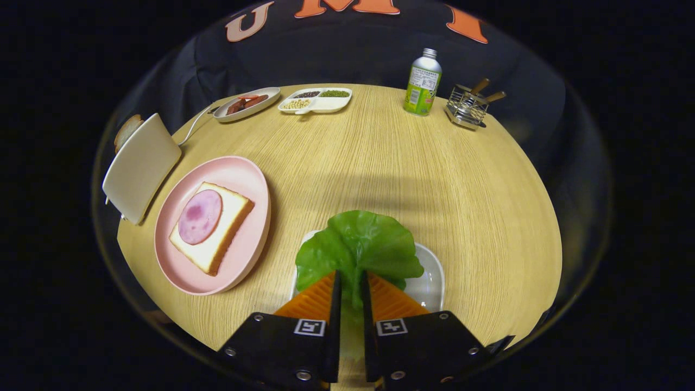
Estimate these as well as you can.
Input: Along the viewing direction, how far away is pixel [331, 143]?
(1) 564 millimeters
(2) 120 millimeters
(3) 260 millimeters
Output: 3
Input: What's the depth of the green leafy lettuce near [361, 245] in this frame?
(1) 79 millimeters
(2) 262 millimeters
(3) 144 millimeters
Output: 3
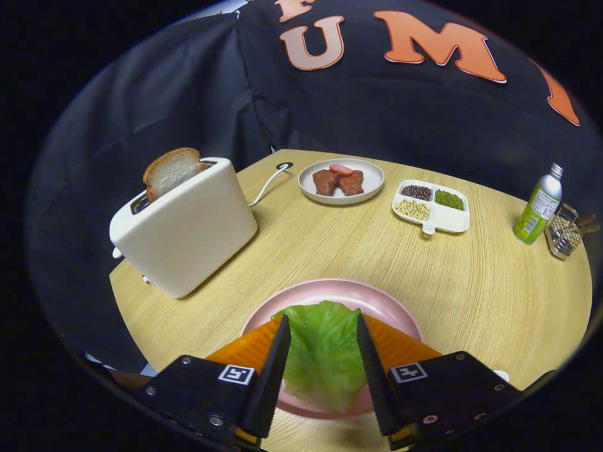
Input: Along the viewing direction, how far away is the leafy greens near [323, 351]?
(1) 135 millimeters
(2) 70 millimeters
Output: 1
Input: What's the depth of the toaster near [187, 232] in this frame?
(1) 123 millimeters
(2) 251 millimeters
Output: 2
